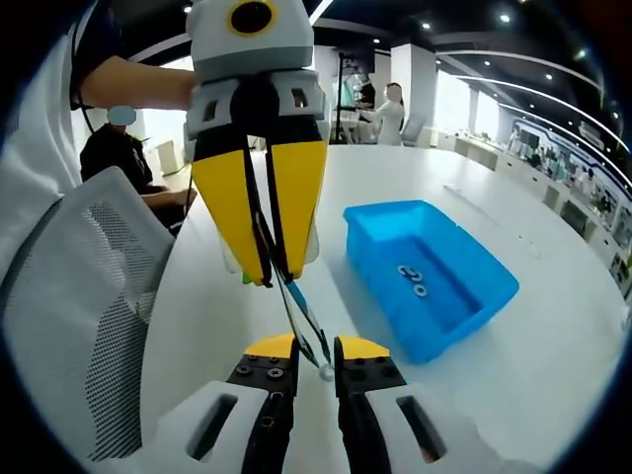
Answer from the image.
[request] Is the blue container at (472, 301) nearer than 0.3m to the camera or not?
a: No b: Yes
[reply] b
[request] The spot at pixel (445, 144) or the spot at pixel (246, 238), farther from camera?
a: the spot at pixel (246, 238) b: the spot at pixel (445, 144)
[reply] b
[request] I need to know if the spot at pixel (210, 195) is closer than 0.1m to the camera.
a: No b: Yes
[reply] b
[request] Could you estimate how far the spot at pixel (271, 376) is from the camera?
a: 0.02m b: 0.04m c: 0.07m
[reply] c
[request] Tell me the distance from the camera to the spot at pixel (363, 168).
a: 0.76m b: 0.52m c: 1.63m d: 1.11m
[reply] b
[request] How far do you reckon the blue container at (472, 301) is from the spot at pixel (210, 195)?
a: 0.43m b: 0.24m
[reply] b
